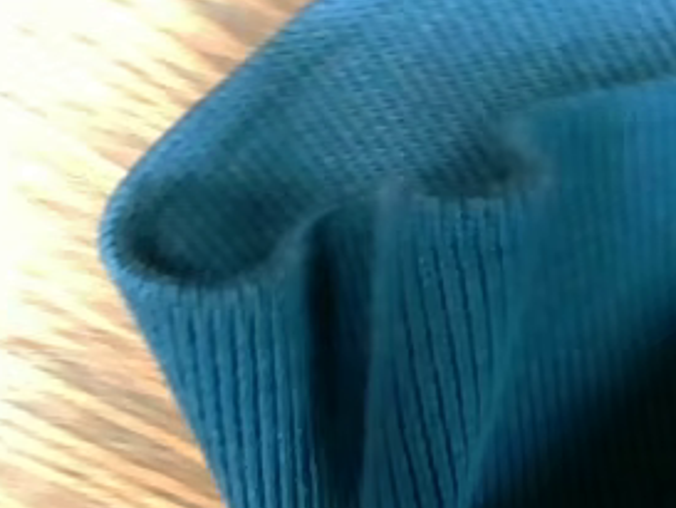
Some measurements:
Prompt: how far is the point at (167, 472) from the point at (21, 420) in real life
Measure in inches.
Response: 0.6 inches.

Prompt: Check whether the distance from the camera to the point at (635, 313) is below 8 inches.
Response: Yes.

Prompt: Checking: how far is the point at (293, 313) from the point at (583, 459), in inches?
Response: 1.5 inches.

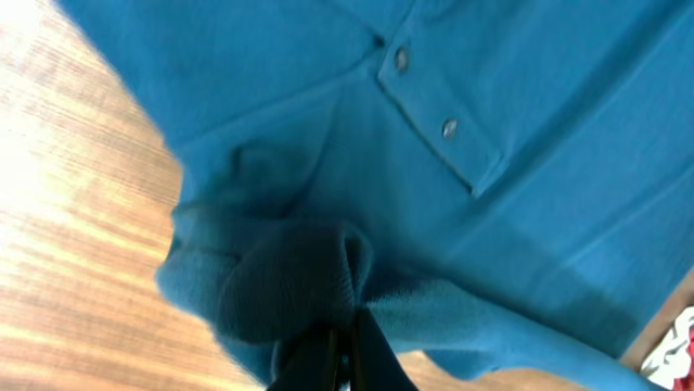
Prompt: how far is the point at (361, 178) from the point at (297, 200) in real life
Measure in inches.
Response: 1.6 inches.

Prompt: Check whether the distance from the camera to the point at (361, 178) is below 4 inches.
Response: No.

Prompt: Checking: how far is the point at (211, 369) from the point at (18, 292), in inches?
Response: 4.4 inches.

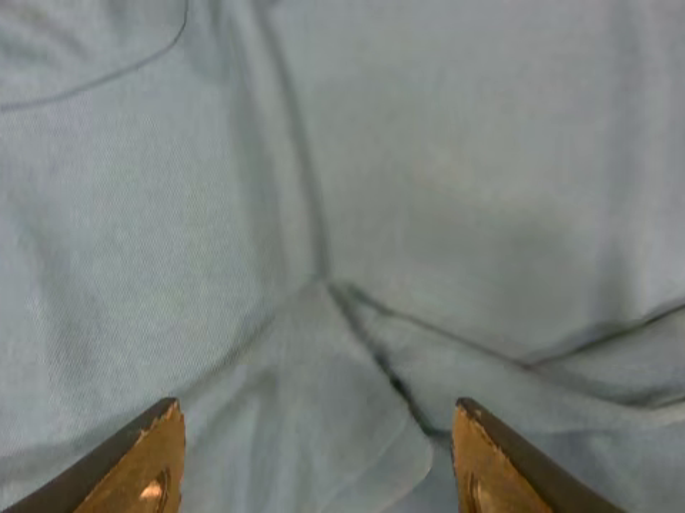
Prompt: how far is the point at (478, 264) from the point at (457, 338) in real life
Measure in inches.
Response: 1.4 inches.

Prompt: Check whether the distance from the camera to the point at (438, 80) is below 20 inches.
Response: Yes.

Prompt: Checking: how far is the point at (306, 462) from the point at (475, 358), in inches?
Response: 3.5 inches.

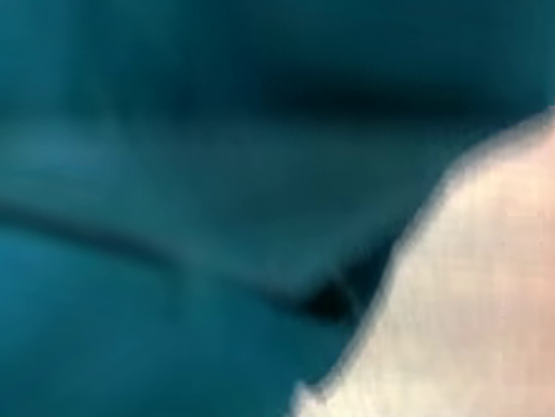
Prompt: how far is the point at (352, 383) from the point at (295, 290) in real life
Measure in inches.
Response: 1.6 inches.

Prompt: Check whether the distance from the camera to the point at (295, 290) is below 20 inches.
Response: Yes.

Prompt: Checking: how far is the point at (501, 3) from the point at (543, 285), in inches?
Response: 3.7 inches.

